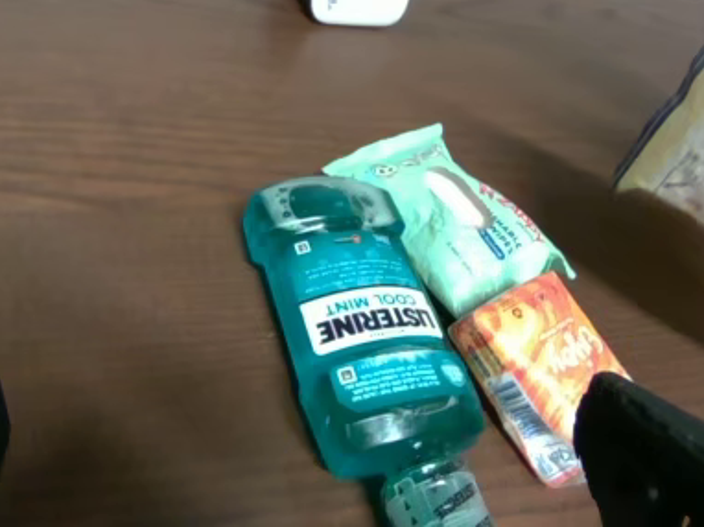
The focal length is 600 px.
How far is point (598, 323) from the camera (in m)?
0.313
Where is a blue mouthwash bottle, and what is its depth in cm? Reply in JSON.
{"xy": [384, 387], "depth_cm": 21.3}
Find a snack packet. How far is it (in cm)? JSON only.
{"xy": [531, 345], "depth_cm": 23.9}
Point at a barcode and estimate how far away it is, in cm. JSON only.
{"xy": [511, 398], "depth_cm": 23.9}
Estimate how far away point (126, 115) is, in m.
0.354
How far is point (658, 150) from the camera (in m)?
0.266
